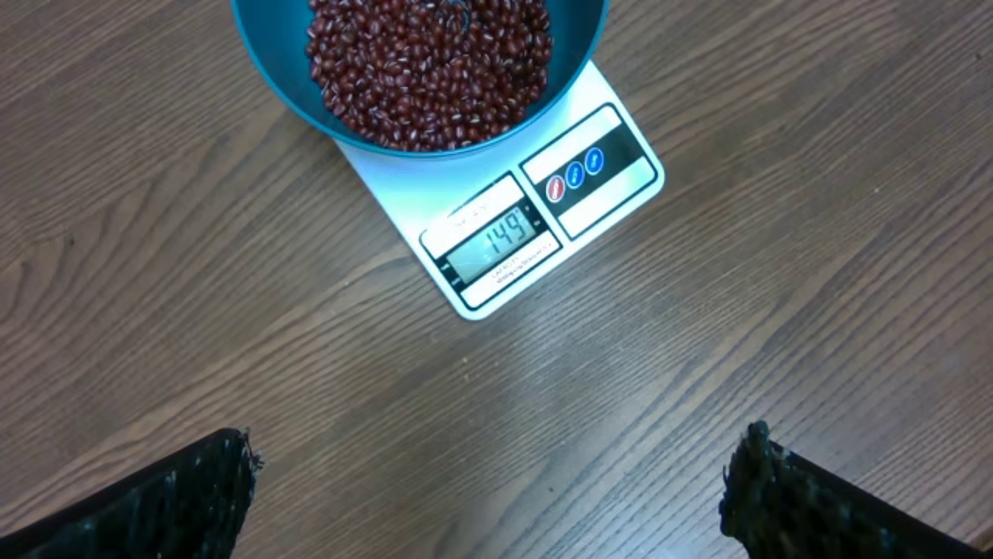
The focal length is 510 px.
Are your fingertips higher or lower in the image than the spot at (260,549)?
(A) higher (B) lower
(A)
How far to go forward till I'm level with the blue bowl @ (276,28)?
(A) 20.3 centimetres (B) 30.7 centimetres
(A)
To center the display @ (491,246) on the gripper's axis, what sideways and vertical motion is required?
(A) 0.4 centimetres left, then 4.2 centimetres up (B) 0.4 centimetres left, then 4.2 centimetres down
(B)
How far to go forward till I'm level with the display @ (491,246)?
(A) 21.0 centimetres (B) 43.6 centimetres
(A)
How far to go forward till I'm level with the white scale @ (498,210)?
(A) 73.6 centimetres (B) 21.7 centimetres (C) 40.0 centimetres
(B)
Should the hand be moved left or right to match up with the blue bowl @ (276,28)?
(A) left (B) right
(A)
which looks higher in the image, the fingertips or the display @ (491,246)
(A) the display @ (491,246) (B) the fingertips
(A)
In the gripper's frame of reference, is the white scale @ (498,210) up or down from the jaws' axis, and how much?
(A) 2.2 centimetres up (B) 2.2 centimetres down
(B)
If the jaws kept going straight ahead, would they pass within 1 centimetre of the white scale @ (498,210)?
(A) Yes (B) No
(B)
